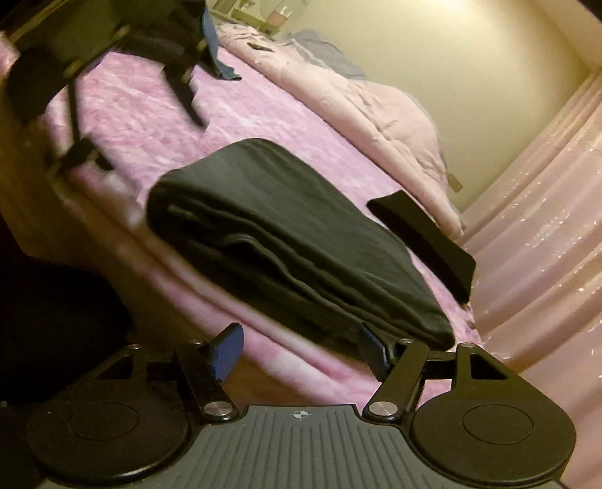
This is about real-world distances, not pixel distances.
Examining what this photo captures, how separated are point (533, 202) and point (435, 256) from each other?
2.855 feet

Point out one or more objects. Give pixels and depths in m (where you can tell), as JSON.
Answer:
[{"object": "folded dark garment", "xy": [285, 233]}, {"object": "pink bed", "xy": [124, 109], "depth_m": 0.276}]

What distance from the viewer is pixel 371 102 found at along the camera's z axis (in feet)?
3.476

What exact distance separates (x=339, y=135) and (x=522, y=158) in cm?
111.8

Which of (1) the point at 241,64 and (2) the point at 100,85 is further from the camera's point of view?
(1) the point at 241,64

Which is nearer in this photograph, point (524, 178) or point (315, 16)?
point (524, 178)

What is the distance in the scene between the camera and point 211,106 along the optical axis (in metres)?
0.452

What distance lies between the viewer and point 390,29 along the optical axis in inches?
47.03

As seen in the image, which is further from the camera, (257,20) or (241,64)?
(257,20)

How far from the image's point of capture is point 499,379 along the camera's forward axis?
59 millimetres

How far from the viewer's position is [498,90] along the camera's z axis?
1105mm

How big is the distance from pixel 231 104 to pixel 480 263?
1.120 meters

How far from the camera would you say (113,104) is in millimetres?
266

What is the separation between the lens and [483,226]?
3.916ft

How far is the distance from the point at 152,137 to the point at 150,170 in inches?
2.97

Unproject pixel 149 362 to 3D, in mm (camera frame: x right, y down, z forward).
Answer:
(-45, 33, 74)

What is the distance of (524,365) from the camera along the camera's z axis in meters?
0.589

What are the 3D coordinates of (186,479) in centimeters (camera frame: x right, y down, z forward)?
(-1.8, 3.7, 3.3)
